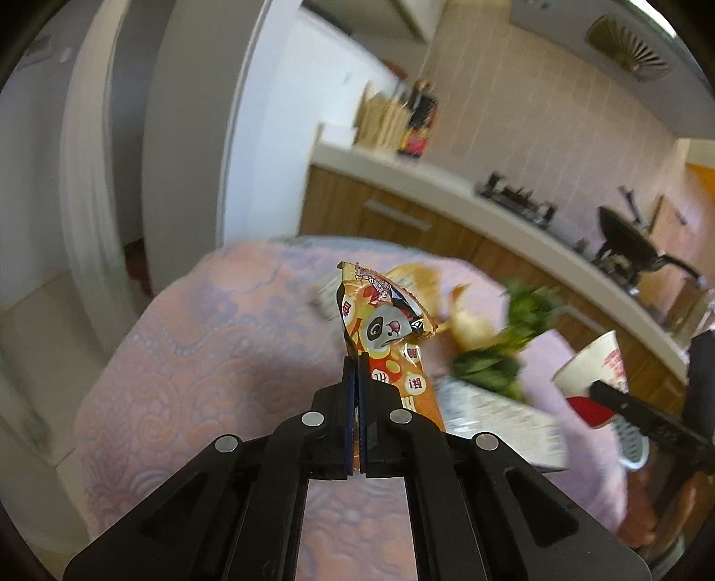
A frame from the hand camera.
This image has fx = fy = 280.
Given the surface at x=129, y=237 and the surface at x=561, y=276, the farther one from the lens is the surface at x=129, y=237.
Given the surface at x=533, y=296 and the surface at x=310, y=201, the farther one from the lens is the surface at x=310, y=201.
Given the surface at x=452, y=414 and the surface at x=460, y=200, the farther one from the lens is the surface at x=460, y=200.
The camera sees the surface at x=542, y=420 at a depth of 161mm.
